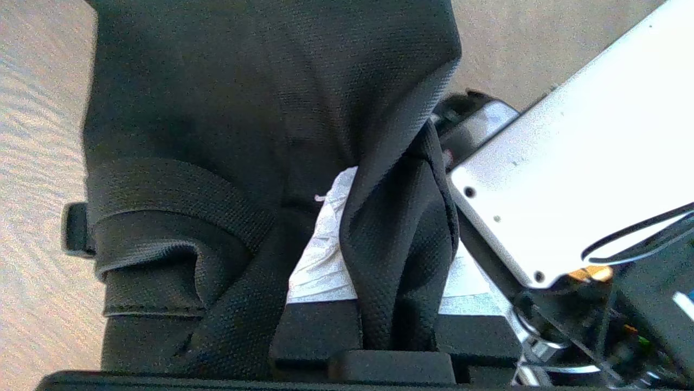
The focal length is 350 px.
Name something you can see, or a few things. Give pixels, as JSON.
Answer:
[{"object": "soft black fabric pouch bag", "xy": [259, 119]}]

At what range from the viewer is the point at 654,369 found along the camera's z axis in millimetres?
329

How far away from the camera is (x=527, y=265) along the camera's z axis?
329mm

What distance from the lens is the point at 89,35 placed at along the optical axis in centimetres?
40.5

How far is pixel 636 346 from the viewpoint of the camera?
1.108 feet

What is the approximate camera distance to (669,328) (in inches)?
12.39
